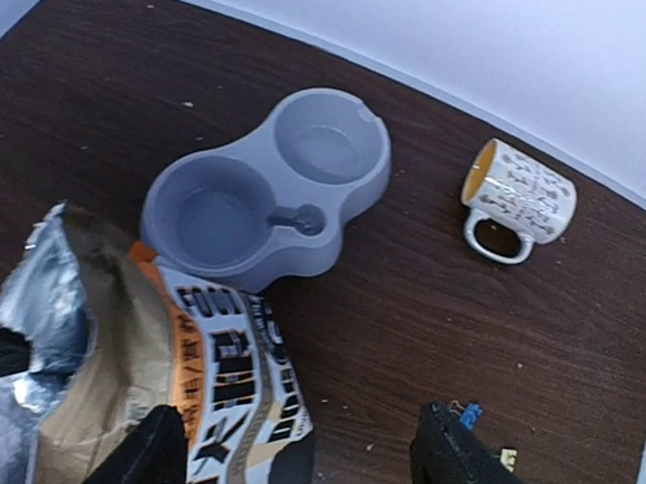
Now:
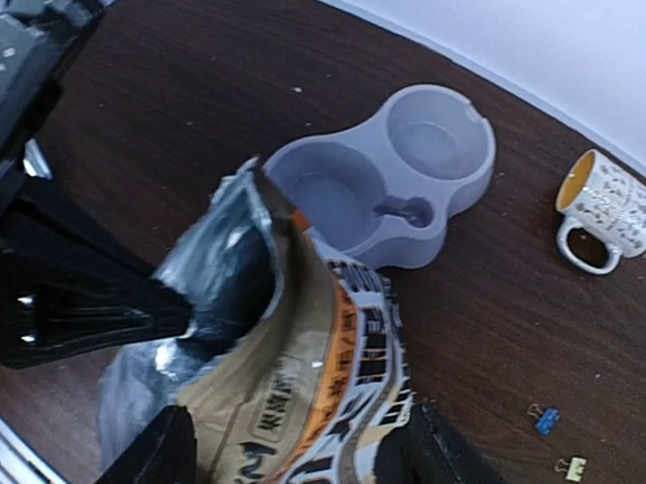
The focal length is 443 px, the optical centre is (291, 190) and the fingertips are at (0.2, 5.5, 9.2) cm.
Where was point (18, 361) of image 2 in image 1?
out of view
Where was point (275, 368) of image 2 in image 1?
[128, 399]
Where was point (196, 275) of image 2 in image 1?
[30, 313]
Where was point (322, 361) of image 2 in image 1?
[167, 391]
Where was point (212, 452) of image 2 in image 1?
[80, 480]
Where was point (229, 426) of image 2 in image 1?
[93, 455]
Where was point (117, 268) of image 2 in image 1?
out of view
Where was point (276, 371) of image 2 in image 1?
[130, 401]
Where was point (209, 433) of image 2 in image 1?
[76, 463]
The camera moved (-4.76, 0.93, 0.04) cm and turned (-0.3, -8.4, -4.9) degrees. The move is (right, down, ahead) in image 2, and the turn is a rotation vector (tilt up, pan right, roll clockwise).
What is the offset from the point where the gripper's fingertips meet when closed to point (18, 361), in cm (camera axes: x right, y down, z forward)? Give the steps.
Same point in image 1: out of view, so can't triangulate
Depth by eye ≈ 14.0 cm
Right of the camera ≈ -10.6 cm
Down from the camera ≈ 6.6 cm
From the fingertips = (right, down, depth) − fingertips = (-10.6, 6.6, 14.0) − (0.2, 5.5, 9.2) = (-10.8, 1.1, 4.8) cm
Between the fingers? no
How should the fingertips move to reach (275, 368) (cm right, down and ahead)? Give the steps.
Same point in image 1: (128, 399)
Lens distortion: too large to triangulate
Depth by eye ≈ 17.4 cm
Right of the camera ≈ -0.7 cm
Down from the camera ≈ 7.4 cm
From the fingertips = (right, down, depth) − fingertips = (-0.7, 7.4, 17.4) − (0.2, 5.5, 9.2) = (-0.9, 1.9, 8.2) cm
Between the fingers? no
